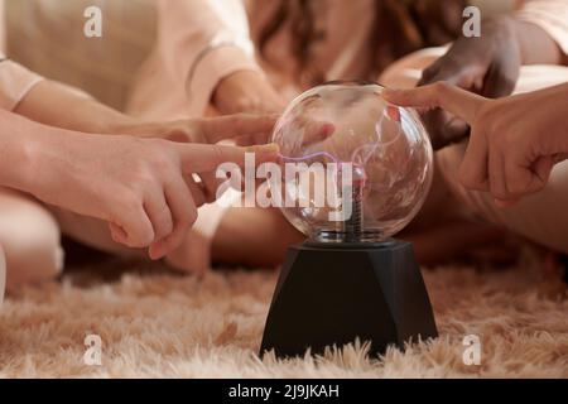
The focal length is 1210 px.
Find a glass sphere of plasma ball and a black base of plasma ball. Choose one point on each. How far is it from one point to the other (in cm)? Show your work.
Glass sphere of plasma ball: at (369, 153), depth ≈ 92.0 cm
Black base of plasma ball: at (347, 299), depth ≈ 88.5 cm
Gap in the image plane ≈ 11.0 cm
Depth gap = 92.0 − 88.5 = 3.5 cm
Distance = √(gap in the image plane² + depth gap²) = √(11.0² + 3.5²) = 11.5 cm
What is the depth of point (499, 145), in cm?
90.2
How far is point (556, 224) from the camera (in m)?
1.11
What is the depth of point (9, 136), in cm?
88.5
